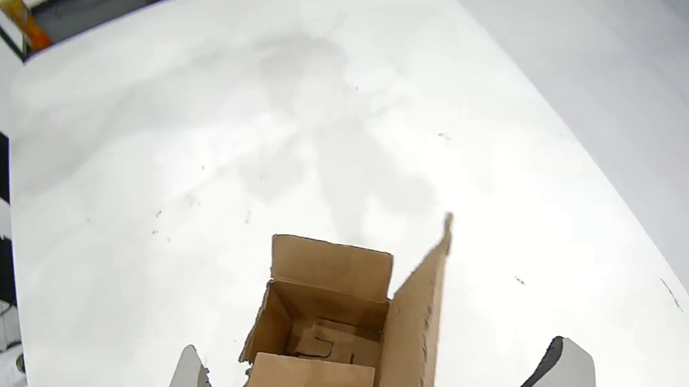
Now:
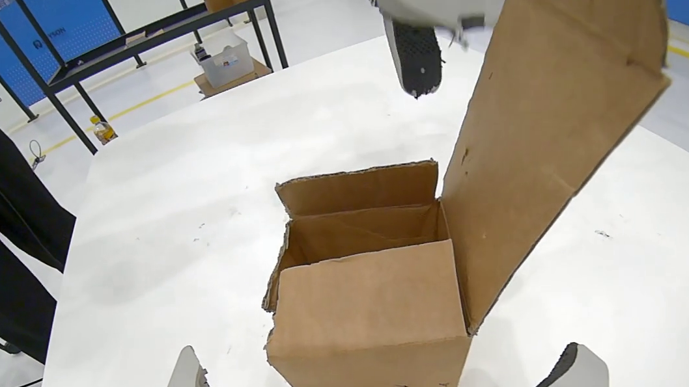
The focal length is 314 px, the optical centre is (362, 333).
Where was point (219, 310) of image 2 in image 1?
[189, 317]
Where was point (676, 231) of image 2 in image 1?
[576, 286]
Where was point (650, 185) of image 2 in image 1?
[573, 234]
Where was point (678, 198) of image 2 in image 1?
[590, 252]
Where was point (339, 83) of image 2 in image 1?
[304, 23]
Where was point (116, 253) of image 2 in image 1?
[66, 233]
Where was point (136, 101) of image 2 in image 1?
out of view
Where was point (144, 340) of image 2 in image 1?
[119, 341]
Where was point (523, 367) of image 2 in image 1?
out of view
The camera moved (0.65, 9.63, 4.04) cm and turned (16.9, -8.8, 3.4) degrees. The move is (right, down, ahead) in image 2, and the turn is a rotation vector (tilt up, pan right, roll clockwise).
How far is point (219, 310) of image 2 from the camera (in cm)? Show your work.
In image 1: (189, 317)
Lens distortion: small
With the camera's turn undone = (189, 317) rotated by (-16.9, 8.8, -3.4) degrees = (245, 418)
Parallax in y = 418 - 310 = 108 px
Pixels from centre = 418 - 333 = 85 px
Depth = (focal length * move down - pixels from centre * move ahead) / parallax = (314 * 9.63 - 85 * 4.04) / 108 = (3023.82 - 343.4) / 108 = 2680.42 / 108 = 24.8 cm
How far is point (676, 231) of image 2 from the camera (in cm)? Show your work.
In image 1: (576, 286)
Lens distortion: too large to triangulate
Estimated depth ≈ 20.6 cm
